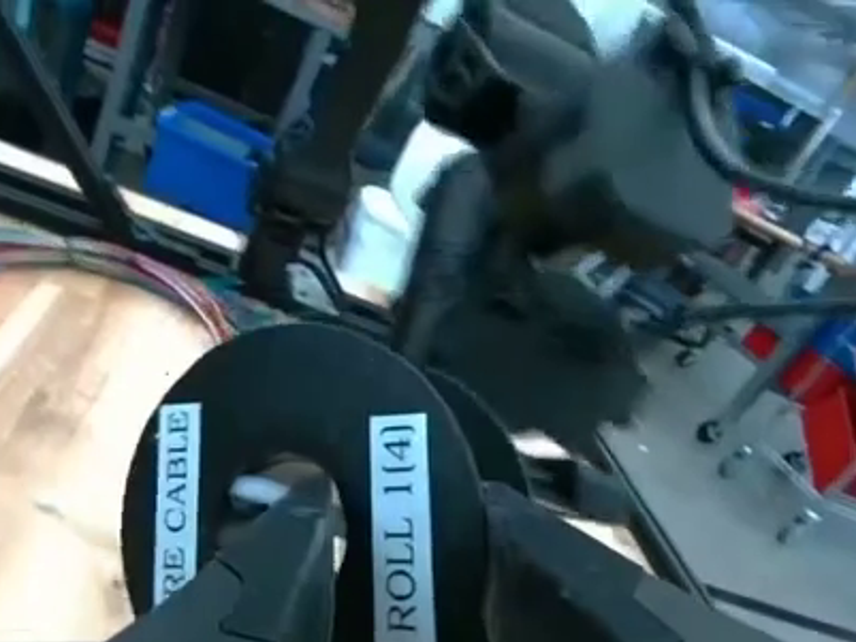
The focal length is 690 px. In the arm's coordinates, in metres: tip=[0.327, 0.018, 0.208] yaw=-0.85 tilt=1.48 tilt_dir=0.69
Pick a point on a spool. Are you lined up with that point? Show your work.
Spool: at (340, 402)
Going straight down, the gripper lands at: (410, 505)
Gap right in the picture ≈ -0.016 m
Gap up in the picture ≈ 0.005 m
Picture right, in the arm's axes = (cos(yaw), sin(yaw)) = (cos(-0.85), sin(-0.85)) = (0.660, -0.751)
Picture up, in the arm's axes = (-sin(yaw), cos(yaw)) = (0.751, 0.660)
Move = gap right × picture right + gap up × picture up = -0.016 × (0.660, -0.751) + 0.005 × (0.751, 0.660) = (-0.007, 0.015) m
Target = tip + move = (0.327, 0.018) + (-0.007, 0.015) = (0.320, 0.033) m
Distance to move = √((-0.007)² + 0.015²) = 0.017 m
Lined up (within 0.02 m)? 0.017 < 0.02, so yes
